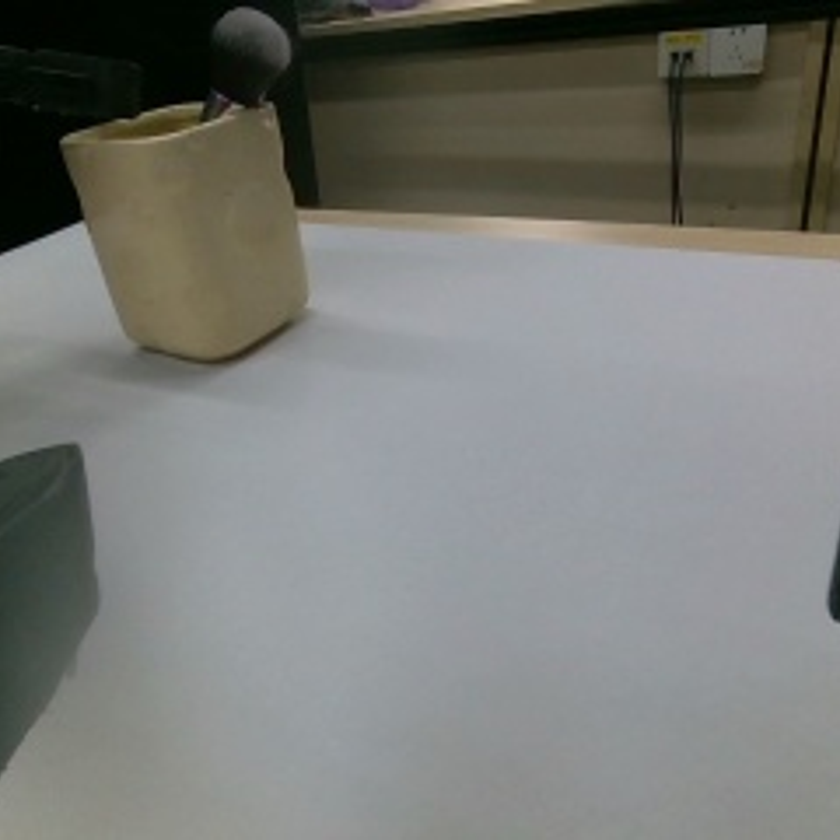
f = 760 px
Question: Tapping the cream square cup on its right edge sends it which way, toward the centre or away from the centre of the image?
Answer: away from the centre

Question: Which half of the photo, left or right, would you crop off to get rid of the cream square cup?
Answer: left

